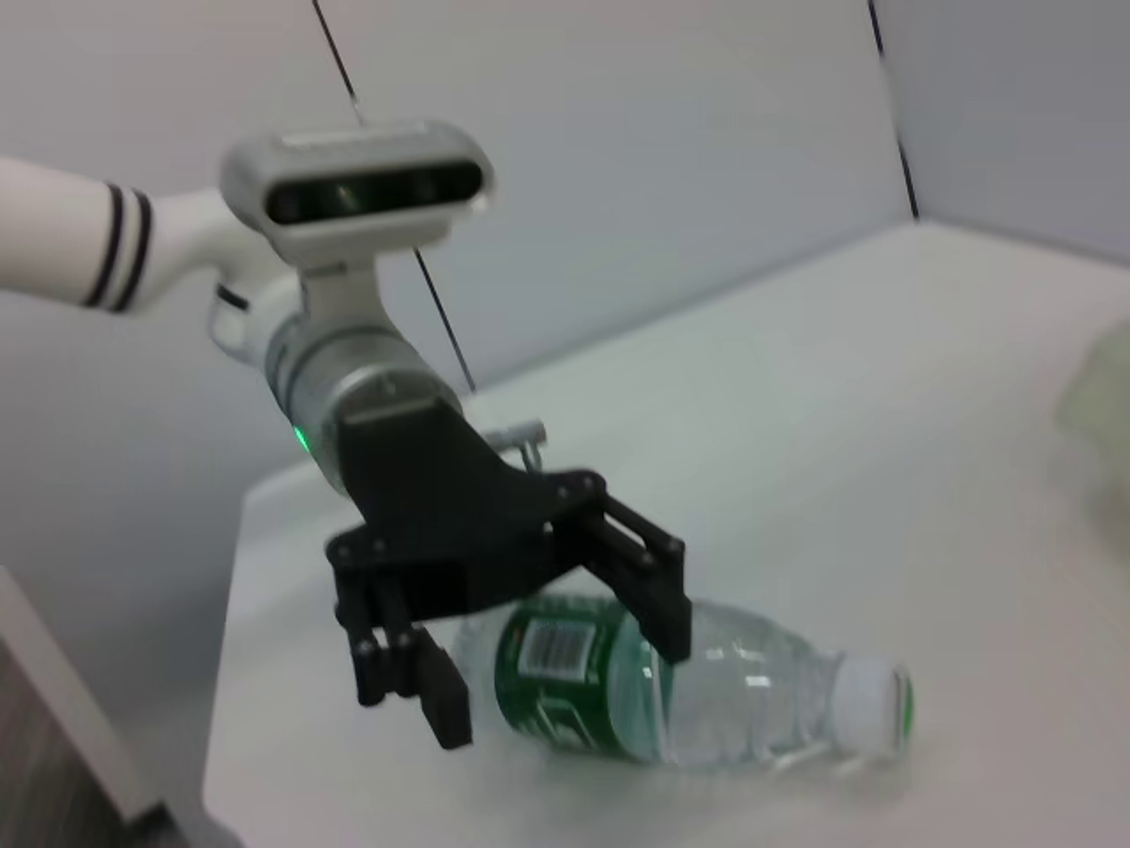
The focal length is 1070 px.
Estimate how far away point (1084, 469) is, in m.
0.501
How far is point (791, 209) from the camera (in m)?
0.890
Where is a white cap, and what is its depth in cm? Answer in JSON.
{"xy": [873, 696], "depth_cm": 34.5}
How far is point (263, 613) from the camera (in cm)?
63.9
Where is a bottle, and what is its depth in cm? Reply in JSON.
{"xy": [558, 670], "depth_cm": 39.9}
